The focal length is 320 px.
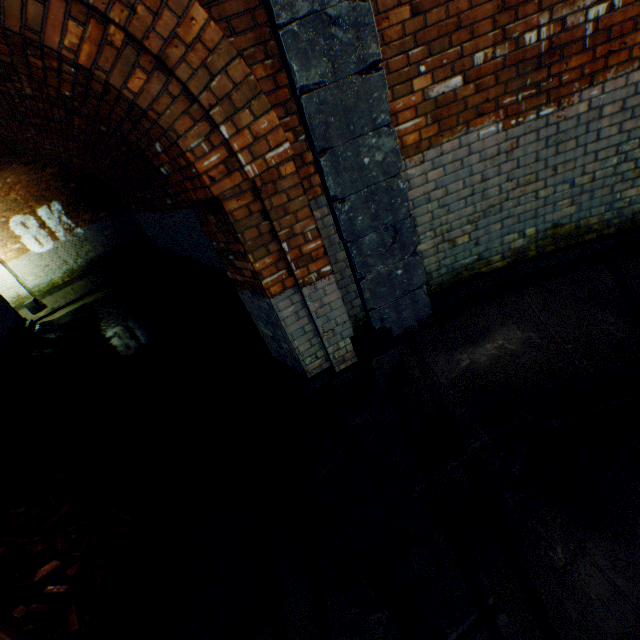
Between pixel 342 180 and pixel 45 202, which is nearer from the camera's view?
pixel 342 180

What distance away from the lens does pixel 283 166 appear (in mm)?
2520

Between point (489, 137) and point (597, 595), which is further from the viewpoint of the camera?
point (489, 137)

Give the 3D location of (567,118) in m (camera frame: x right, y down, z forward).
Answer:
(2.20, -1.79, 2.85)

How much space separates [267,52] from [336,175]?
3.11 feet

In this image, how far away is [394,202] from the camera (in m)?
2.83

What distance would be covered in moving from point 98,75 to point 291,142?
130 centimetres

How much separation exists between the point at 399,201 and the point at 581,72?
1801mm

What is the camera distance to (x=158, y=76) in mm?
2123

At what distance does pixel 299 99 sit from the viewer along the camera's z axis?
7.61ft

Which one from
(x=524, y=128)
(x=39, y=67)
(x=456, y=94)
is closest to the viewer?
(x=39, y=67)

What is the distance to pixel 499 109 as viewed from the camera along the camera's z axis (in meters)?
2.79

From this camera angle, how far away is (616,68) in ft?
8.70

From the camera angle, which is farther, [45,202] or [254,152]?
[45,202]

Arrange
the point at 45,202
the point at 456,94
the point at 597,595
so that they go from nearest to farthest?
the point at 597,595 < the point at 456,94 < the point at 45,202

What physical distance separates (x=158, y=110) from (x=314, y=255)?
154 cm

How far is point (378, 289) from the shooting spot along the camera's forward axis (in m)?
3.19

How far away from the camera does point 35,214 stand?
12953 millimetres

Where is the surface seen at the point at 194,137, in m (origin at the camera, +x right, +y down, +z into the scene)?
(-0.92, -1.33, 2.34)

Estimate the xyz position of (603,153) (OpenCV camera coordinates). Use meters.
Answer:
(2.65, -1.56, 2.99)

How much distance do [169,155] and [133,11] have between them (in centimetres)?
88

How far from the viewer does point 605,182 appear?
3.13 meters

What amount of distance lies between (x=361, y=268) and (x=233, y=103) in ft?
5.37
